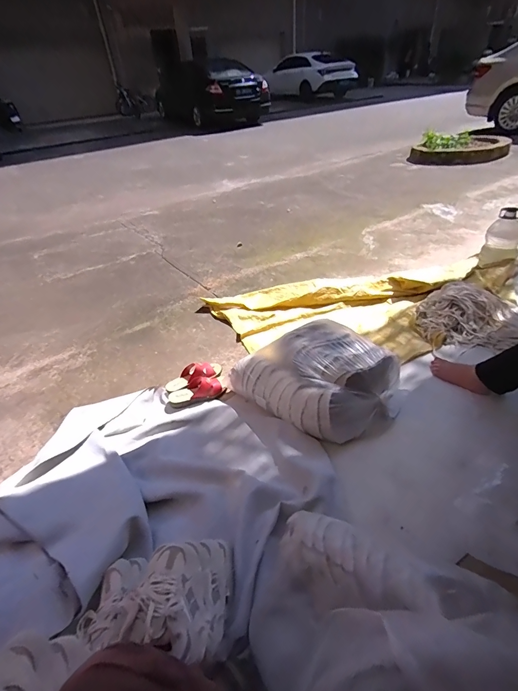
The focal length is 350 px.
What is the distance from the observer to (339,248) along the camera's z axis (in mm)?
2357

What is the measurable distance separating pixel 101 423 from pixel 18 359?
32.49 inches

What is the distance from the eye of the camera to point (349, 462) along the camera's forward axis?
1.028m

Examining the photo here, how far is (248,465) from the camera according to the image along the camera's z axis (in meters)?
1.066

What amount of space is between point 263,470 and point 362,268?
1473 millimetres

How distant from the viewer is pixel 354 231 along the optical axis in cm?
271.4

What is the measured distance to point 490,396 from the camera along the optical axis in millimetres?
1159

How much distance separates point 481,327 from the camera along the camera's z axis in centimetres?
144.0

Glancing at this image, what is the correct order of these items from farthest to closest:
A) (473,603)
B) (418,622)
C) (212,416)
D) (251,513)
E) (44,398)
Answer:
1. (44,398)
2. (212,416)
3. (251,513)
4. (473,603)
5. (418,622)

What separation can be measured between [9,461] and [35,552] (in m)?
0.444

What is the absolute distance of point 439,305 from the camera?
1.510 meters

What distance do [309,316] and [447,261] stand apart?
3.355ft

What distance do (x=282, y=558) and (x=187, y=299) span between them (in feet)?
5.086

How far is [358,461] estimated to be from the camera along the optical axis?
102.6 centimetres

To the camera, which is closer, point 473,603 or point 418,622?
point 418,622

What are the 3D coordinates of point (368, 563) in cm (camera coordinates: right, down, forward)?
(20.9, 41.4, 66.4)

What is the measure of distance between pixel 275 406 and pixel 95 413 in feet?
2.209

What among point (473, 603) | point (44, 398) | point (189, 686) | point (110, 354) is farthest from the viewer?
point (110, 354)

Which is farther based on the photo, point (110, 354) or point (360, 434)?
point (110, 354)

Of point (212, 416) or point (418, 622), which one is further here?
point (212, 416)

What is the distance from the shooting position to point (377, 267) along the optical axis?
2121mm

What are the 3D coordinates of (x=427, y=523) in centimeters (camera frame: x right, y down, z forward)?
(41.4, 43.8, 85.7)

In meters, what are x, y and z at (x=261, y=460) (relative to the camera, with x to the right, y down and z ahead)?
(0.007, 0.352, 1.069)
